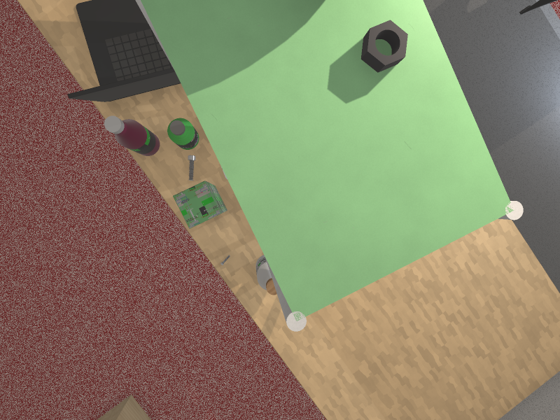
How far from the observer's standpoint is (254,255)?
921mm

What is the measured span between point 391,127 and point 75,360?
175.4cm

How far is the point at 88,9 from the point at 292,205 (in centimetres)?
90.5

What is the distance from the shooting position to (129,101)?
0.885 meters

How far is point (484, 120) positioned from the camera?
0.954 metres

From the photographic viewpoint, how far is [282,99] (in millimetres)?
242

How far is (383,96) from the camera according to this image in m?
0.248

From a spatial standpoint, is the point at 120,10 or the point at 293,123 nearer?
the point at 293,123

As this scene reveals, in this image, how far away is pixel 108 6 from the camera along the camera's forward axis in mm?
862

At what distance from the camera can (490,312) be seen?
0.983 metres

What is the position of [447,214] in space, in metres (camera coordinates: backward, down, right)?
(-0.254, 0.003, 0.118)

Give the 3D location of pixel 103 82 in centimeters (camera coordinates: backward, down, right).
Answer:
(-86.5, -30.5, -42.5)

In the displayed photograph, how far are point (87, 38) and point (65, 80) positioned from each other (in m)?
0.799

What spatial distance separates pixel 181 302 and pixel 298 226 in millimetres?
1457

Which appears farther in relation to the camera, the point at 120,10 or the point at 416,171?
the point at 120,10

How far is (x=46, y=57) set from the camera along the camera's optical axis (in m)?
1.502
